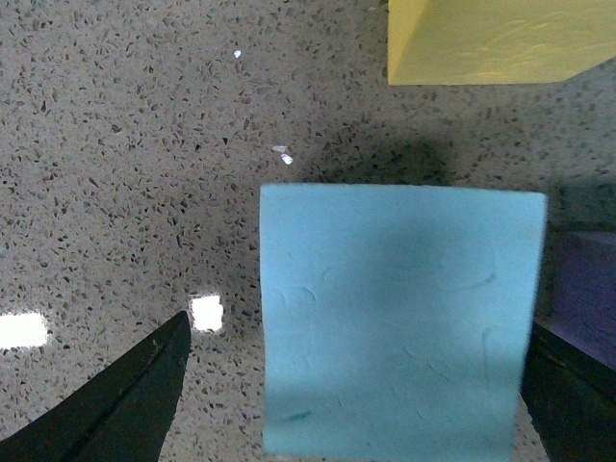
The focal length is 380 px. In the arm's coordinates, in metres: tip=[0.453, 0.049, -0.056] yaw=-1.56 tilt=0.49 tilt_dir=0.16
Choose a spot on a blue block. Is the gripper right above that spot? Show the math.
Blue block: pixel (399, 318)
Spot straight below the gripper: (338, 321)
Offset right in the picture ~ 0.012 m
Offset up in the picture ~ 0.008 m
Picture right, in the arm's axes = (cos(yaw), sin(yaw)) = (cos(-1.56), sin(-1.56)) = (0.011, -1.000)
Picture up, in the arm's axes = (-sin(yaw), cos(yaw)) = (1.000, 0.011)
Move = offset right * picture right + offset up * picture up = 0.012 * (0.011, -1.000) + 0.008 * (1.000, 0.011) = (0.008, -0.012) m
Goal = tip + move = (0.453, 0.049) + (0.008, -0.012) = (0.461, 0.037) m
Length of the move = sqrt(0.008**2 + (-0.012)**2) = 0.014 m
Lined up (within 0.02 m)? 0.014 < 0.02, so yes
